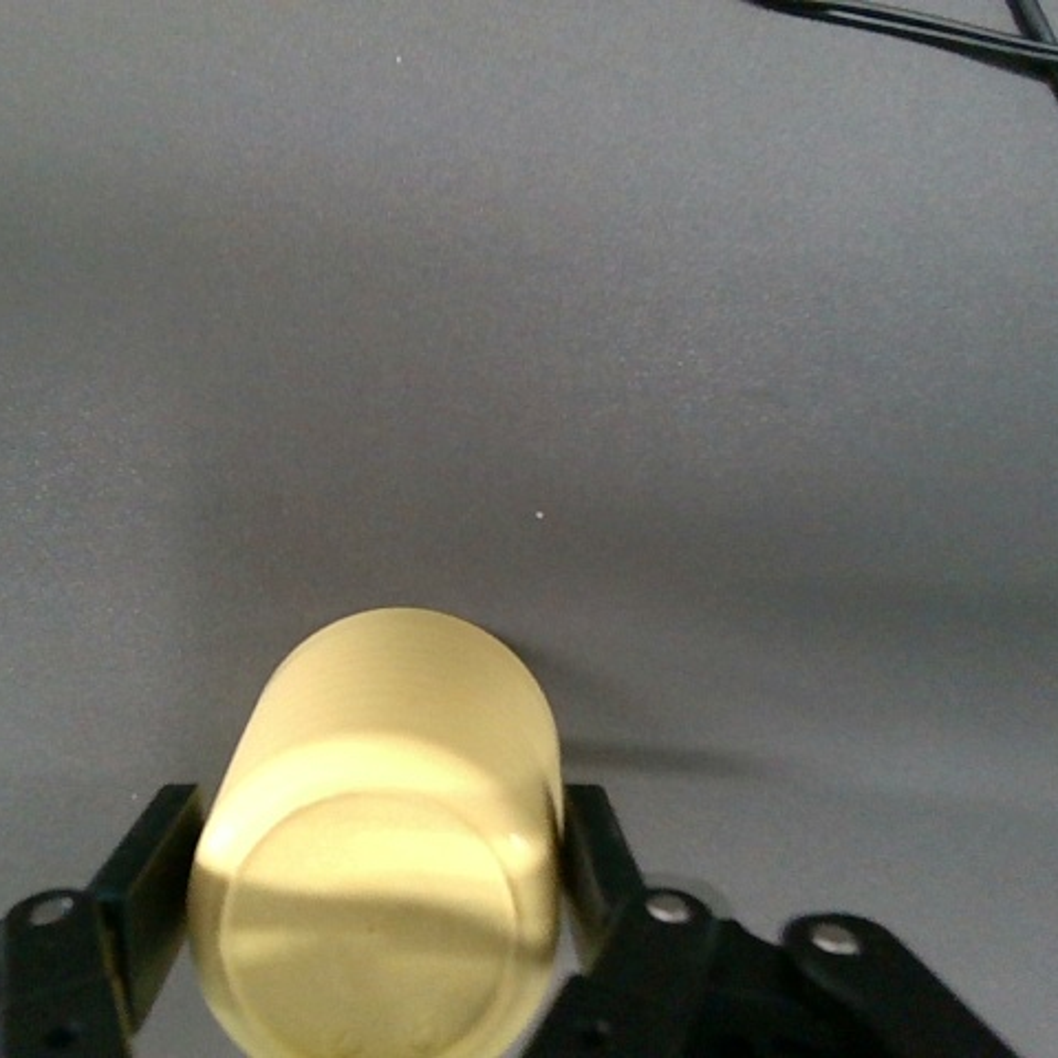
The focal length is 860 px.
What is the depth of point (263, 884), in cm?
12.9
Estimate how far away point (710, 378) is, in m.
0.206
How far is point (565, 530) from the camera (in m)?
0.208
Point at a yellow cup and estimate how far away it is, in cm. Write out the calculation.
Pixel: (373, 887)
Edges: (203, 833), (558, 833)
Apparent size = 558 − 203 = 355 px
Actual size ≈ 5.6 cm
Depth = focal length × actual size ÷ apparent size = 860 × 5.6 ÷ 355 = 13.6 cm
